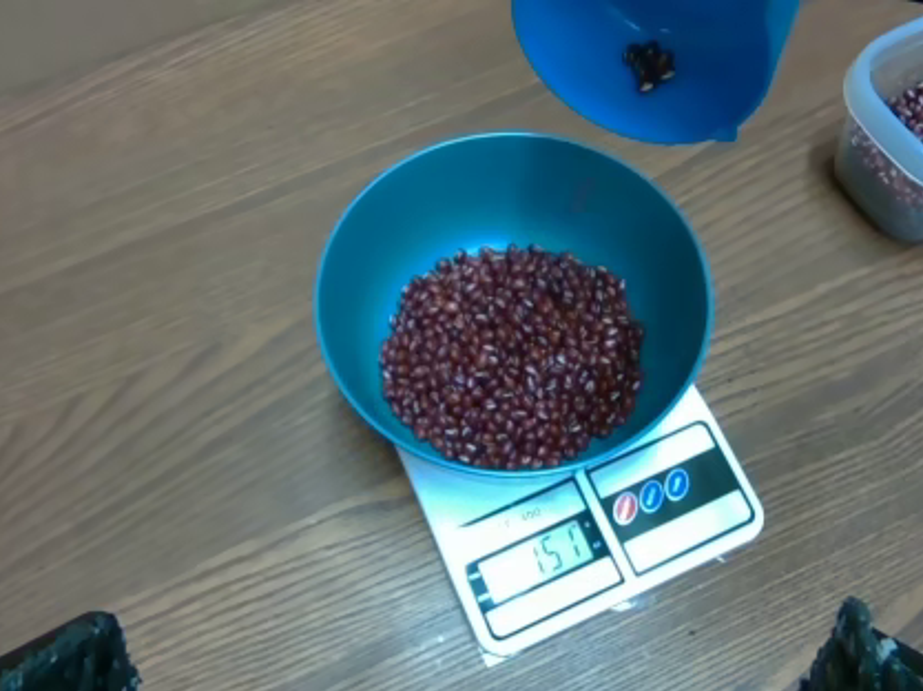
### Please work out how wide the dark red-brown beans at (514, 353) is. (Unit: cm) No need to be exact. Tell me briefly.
Just about 12 centimeters.

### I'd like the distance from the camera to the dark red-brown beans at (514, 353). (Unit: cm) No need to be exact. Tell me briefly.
I'd say 34 centimeters.

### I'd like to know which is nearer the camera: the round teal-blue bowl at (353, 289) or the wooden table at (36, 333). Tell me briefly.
The closer one is the round teal-blue bowl.

